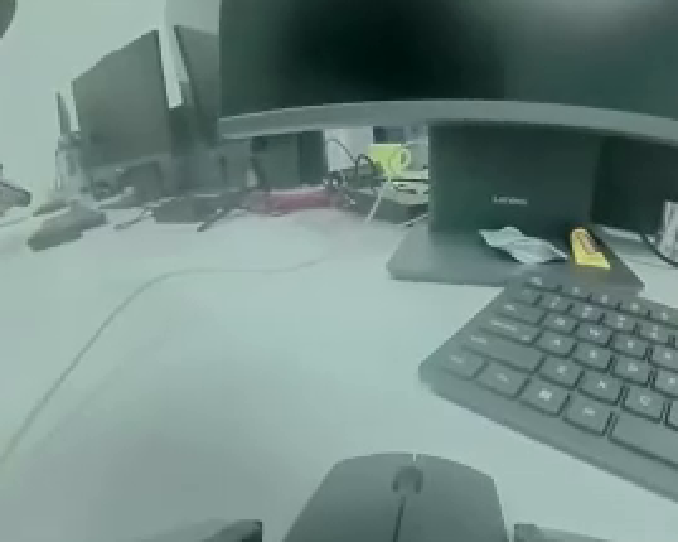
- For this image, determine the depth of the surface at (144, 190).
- Approximately 1169 mm
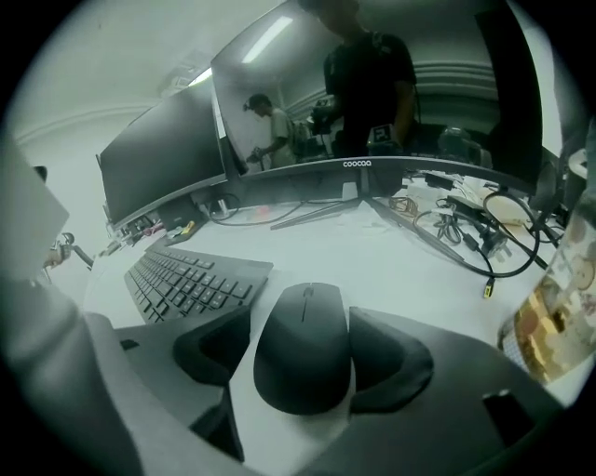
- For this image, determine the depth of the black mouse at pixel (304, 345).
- Approximately 80 mm
